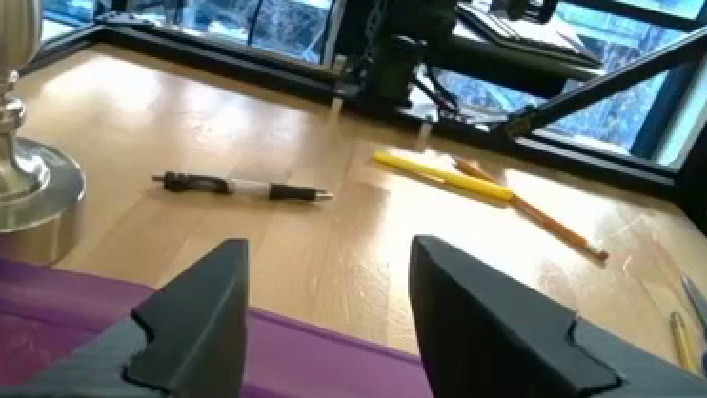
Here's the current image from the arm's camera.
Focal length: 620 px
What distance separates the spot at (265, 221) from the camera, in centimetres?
Approximately 46.7 centimeters.

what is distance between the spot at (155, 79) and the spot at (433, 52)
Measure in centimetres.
Approximately 32.9 centimeters.

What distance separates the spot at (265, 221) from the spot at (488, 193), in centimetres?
Approximately 26.0 centimeters.

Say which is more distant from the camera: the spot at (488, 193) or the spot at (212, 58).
The spot at (212, 58).

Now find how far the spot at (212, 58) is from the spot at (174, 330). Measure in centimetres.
Approximately 71.7 centimeters.

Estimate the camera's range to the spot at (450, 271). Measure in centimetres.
Approximately 9.2 centimeters.

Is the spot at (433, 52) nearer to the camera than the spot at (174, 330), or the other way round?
The spot at (174, 330).

